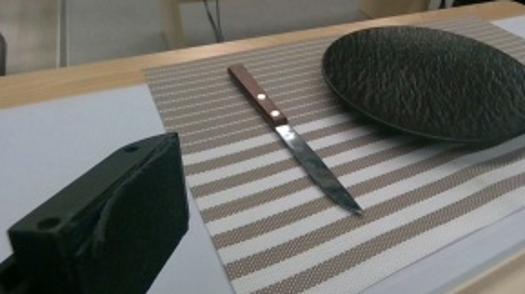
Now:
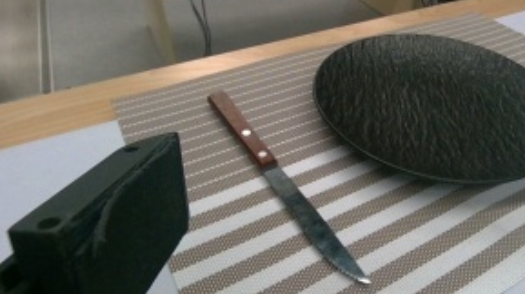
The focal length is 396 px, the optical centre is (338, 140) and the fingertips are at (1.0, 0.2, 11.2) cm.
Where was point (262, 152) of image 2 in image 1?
[275, 112]
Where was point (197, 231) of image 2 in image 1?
[217, 169]
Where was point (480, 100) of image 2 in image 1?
[471, 83]
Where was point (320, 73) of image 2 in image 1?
[328, 52]
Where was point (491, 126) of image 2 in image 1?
[479, 102]
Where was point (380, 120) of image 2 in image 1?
[380, 93]
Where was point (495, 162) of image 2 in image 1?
[479, 129]
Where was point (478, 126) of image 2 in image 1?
[468, 102]
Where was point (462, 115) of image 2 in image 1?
[453, 93]
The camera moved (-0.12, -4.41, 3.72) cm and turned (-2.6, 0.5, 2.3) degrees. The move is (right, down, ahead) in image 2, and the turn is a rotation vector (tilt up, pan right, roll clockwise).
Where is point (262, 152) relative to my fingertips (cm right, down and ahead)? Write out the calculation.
In image 1: (275, 112)
Lens distortion: small
Corrected for the turn = (275, 112) rotated by (2.6, -0.5, -2.3) degrees = (270, 96)
Disparity in y = 96 − 152 = -56 px
Pixels from centre = 96 − 140 = -44 px
Depth = (focal length × move down − pixels from centre × move ahead) ÷ disparity = (396 × (-4.41) − (-44) × 3.72) ÷ (-56) = (-1746.36 − (-163.68)) ÷ (-56) = -1582.68 ÷ (-56) = 28.3 cm
Right of the camera = (x − centre x) × depth ÷ focal length = (262 − 338) × 28.3 ÷ 396 = -5.4 cm
Down from the camera = (y − centre y) × depth ÷ focal length = (152 − 140) × 28.3 ÷ 396 = 0.9 cm
From the fingertips = (right, down, depth) − fingertips = (-5.4, 0.9, 28.3) − (1.0, 0.2, 11.2) = (-6.4, 0.7, 17.1) cm
Is that point where the fingertips would close? no
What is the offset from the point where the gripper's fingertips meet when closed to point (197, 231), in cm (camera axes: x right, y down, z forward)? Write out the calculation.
In image 1: (217, 169)
Lens distortion: small
Corrected for the turn = (217, 169) rotated by (2.6, -0.5, -2.3) degrees = (214, 156)
Disparity in y = 156 − 231 = -75 px
Pixels from centre = 156 − 140 = 16 px
Depth = (focal length × move down − pixels from centre × move ahead) ÷ disparity = (396 × (-4.41) − 16 × 3.72) ÷ (-75) = (-1746.36 − 59.52) ÷ (-75) = -1805.88 ÷ (-75) = 24.1 cm
Right of the camera = (x − centre x) × depth ÷ focal length = (197 − 338) × 24.1 ÷ 396 = -8.6 cm
Down from the camera = (y − centre y) × depth ÷ focal length = (231 − 140) × 24.1 ÷ 396 = 5.5 cm
From the fingertips = (right, down, depth) − fingertips = (-8.6, 5.5, 24.1) − (1.0, 0.2, 11.2) = (-9.6, 5.3, 12.9) cm
Is that point where the fingertips would close? no
